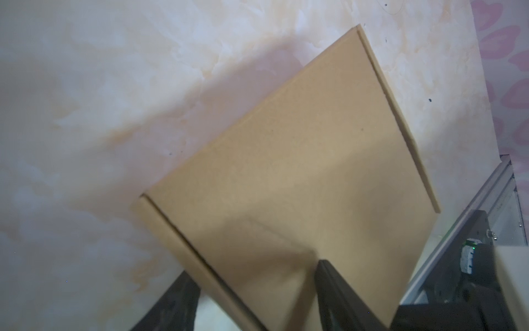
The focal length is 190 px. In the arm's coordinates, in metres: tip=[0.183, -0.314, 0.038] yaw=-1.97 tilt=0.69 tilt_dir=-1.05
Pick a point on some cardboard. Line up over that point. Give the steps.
Cardboard: at (309, 185)
Where the gripper would land: (258, 269)
Offset right in the picture: about 0.020 m
Offset up in the picture: about 0.040 m
Picture right, in the arm's axes = (cos(yaw), sin(yaw)) = (cos(-1.97), sin(-1.97)) = (-0.389, -0.921)
Picture up, in the arm's axes = (-sin(yaw), cos(yaw)) = (0.921, -0.389)
Move = offset right * picture right + offset up * picture up = 0.020 * (-0.389, -0.921) + 0.040 * (0.921, -0.389) = (0.029, -0.034) m
Goal = tip + move = (0.183, -0.314) + (0.029, -0.034) = (0.212, -0.348) m
Distance to move = sqrt(0.029^2 + (-0.034)^2) = 0.045 m
Lined up before the move (within 0.02 m)? 0.045 >= 0.02, so no
